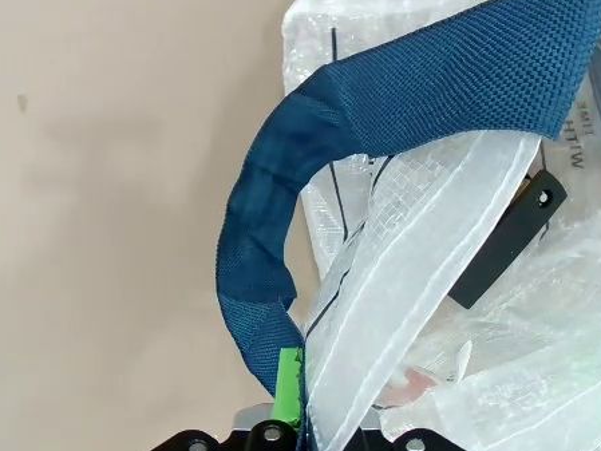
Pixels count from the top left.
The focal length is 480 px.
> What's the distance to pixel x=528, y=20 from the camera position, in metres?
I'd estimate 0.092 m.
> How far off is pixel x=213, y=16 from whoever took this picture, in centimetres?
I'd say 35.9 cm.
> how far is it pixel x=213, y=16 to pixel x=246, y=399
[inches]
It's about 12.8 in.
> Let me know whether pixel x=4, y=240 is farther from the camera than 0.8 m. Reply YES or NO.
NO.
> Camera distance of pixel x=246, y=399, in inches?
16.1 in, roughly.
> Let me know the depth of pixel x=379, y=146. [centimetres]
12.9 cm, roughly.
